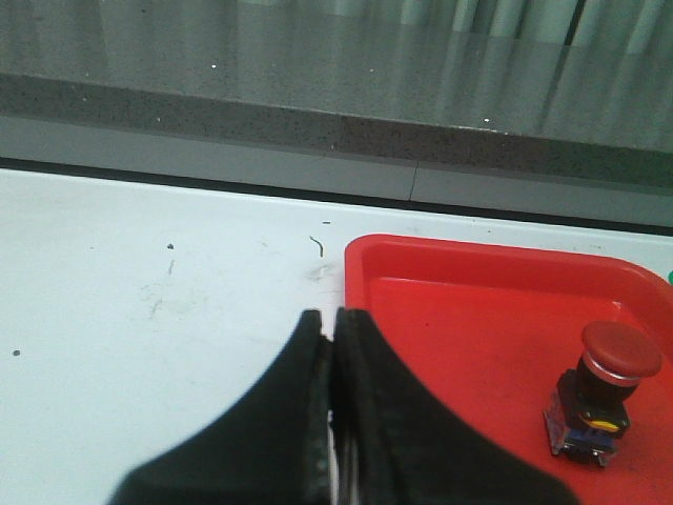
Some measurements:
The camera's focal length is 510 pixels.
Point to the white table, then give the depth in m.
[159, 295], 0.380 m
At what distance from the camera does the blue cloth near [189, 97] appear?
This image doesn't seem to have a blue cloth in it.
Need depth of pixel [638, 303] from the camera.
It's 0.422 m away.
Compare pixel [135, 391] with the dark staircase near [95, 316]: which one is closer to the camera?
I don't see the dark staircase anywhere in the frame.
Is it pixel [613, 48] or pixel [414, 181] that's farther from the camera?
Pixel [613, 48] is more distant.
